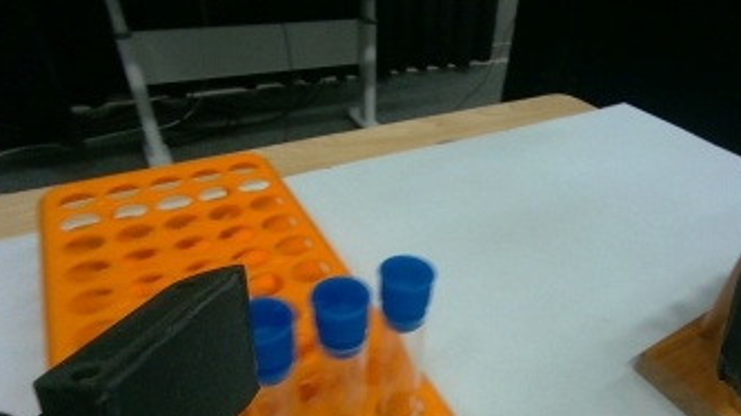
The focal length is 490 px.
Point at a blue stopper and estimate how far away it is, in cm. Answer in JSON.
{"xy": [272, 312], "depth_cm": 12.2}
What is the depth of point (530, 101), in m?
0.635
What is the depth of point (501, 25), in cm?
256.4
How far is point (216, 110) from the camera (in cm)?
189.5
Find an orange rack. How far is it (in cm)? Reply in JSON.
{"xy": [147, 228], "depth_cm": 25.3}
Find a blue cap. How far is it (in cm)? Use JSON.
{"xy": [406, 272], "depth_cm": 14.1}
